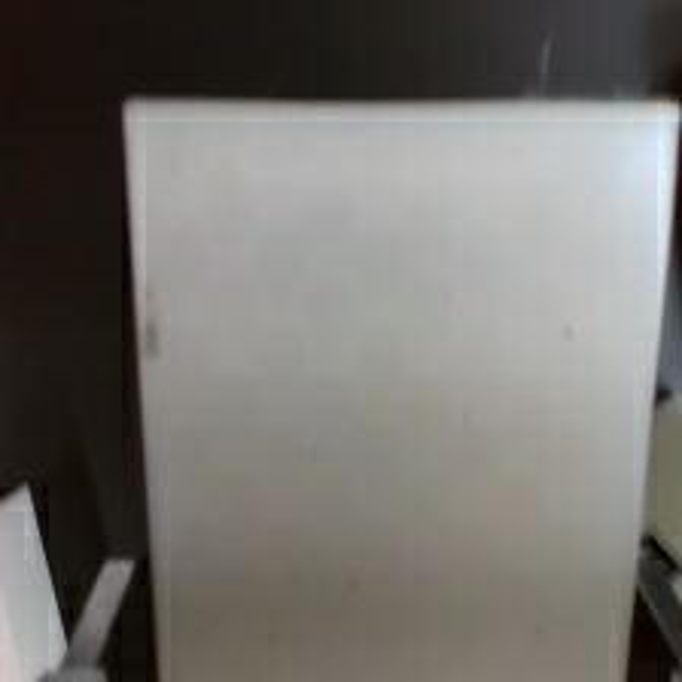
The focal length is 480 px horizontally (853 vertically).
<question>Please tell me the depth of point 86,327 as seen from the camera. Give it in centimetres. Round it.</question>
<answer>Estimated at 24 centimetres.</answer>
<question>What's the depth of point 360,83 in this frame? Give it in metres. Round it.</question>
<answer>0.23 metres.</answer>
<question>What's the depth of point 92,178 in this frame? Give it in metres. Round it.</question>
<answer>Approximately 0.24 metres.</answer>
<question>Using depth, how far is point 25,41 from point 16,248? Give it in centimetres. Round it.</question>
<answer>Somewhere around 6 centimetres.</answer>
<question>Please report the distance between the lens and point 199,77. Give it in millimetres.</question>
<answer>That's 235 millimetres.</answer>
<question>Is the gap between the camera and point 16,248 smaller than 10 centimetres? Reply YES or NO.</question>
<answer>NO</answer>
